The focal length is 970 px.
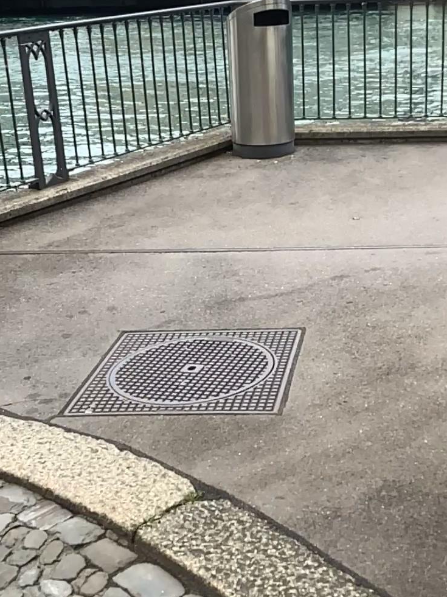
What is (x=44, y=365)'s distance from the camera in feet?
12.9

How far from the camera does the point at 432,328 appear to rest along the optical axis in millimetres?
3911

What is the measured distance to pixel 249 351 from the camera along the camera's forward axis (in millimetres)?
3874

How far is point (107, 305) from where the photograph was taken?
14.7 feet

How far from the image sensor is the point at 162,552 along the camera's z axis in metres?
2.72

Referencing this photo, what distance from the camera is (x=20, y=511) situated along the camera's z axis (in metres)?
2.99

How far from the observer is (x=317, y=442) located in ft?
10.3

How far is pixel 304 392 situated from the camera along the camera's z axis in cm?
350
